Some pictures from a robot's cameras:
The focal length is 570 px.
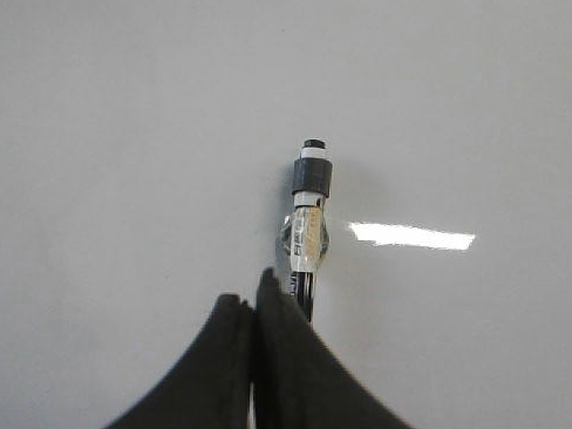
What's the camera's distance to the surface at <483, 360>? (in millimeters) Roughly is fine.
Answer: The surface at <483, 360> has a depth from the camera of 367 mm.
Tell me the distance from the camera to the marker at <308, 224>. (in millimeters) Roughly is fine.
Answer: The estimated depth of the marker at <308, 224> from the camera is 339 mm.
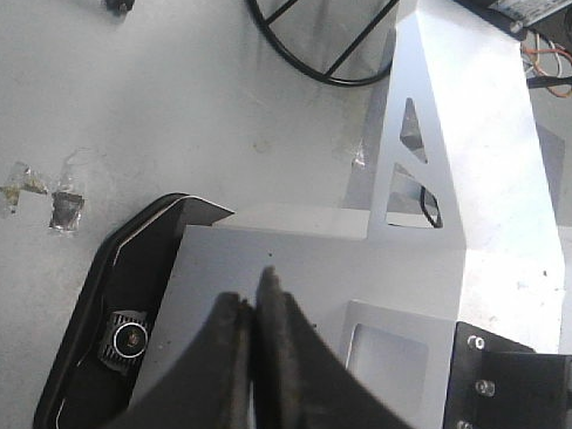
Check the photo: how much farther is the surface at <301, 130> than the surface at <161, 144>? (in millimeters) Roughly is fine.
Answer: The range offset of the surface at <301, 130> beyond the surface at <161, 144> is 185 mm.
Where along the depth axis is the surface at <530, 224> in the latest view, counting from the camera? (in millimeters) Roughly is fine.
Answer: The camera is separated from the surface at <530, 224> in the latest view by 542 mm.
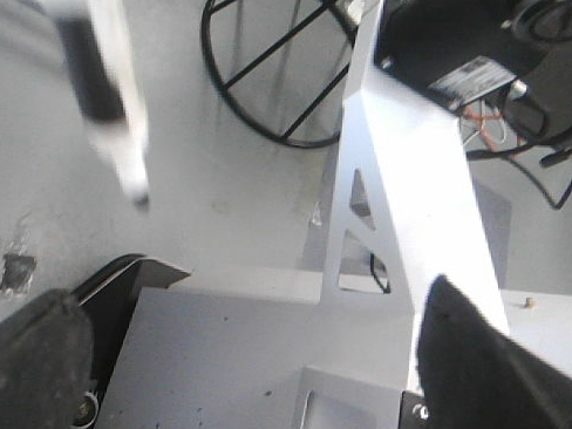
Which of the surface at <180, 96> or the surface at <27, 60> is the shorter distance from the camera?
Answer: For the surface at <180, 96> versus the surface at <27, 60>, closer to the camera is the surface at <27, 60>.
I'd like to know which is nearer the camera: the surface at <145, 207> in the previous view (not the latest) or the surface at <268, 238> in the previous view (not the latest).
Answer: Weighing the surface at <145, 207> in the previous view (not the latest) against the surface at <268, 238> in the previous view (not the latest) for camera distance, the nearer is the surface at <268, 238> in the previous view (not the latest).
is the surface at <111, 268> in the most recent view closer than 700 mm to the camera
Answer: no
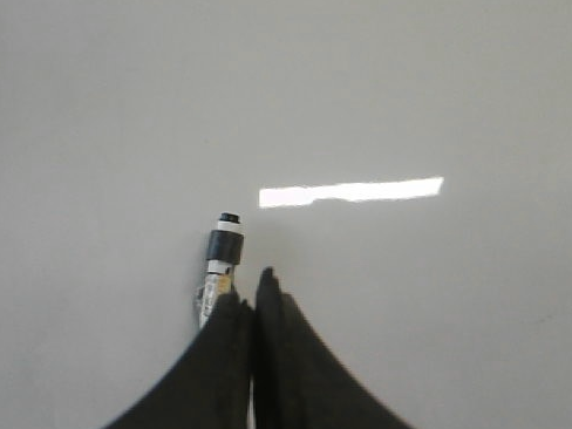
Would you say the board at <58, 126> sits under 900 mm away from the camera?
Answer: yes
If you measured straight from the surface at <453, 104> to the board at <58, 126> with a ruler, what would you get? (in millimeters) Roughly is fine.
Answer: Straight-line distance, the surface at <453, 104> to the board at <58, 126>: 299 mm.
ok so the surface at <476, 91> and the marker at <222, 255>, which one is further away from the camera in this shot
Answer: Between the surface at <476, 91> and the marker at <222, 255>, the object deeper in the scene is the surface at <476, 91>.
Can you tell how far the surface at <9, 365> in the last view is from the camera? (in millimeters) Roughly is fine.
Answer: The estimated depth of the surface at <9, 365> in the last view from the camera is 394 mm.
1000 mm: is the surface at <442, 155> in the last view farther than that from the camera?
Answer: no
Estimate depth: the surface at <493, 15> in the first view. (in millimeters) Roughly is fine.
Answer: Measured from the camera, the surface at <493, 15> in the first view is 405 mm away.
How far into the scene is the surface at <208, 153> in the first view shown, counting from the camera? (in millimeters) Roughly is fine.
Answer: The camera is separated from the surface at <208, 153> in the first view shown by 370 mm.
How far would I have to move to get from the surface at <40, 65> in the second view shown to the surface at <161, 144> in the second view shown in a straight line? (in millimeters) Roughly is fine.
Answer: Between the surface at <40, 65> in the second view shown and the surface at <161, 144> in the second view shown, the distance is 257 mm.
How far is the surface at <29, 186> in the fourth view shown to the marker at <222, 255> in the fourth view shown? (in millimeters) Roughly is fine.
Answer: Straight-line distance, the surface at <29, 186> in the fourth view shown to the marker at <222, 255> in the fourth view shown: 148 mm.
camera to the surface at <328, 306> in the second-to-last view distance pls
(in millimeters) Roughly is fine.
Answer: Relative to the camera, the surface at <328, 306> in the second-to-last view sits at a depth of 610 mm.
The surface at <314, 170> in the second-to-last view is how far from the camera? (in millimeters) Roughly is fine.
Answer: The estimated depth of the surface at <314, 170> in the second-to-last view from the camera is 1429 mm.
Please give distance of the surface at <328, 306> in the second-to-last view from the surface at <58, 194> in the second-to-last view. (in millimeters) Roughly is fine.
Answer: The distance separating the surface at <328, 306> in the second-to-last view and the surface at <58, 194> in the second-to-last view is roughly 651 mm.
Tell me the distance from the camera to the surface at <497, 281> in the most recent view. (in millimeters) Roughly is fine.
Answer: Along the camera's viewing axis, the surface at <497, 281> in the most recent view is 440 mm out.
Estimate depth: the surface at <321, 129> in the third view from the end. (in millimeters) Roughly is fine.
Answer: By my estimate, the surface at <321, 129> in the third view from the end is 1325 mm from the camera.
